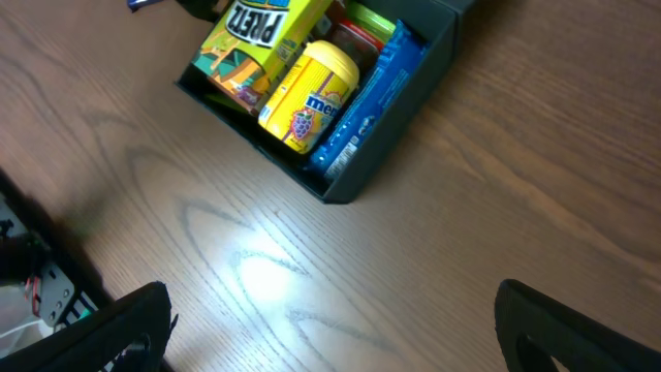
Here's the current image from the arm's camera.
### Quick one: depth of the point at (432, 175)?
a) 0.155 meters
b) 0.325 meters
b

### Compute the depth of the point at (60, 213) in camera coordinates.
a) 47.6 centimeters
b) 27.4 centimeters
a

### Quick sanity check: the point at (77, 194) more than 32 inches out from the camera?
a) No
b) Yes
a

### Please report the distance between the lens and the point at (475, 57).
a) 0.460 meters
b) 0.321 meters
b

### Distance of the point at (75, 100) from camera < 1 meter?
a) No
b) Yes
b

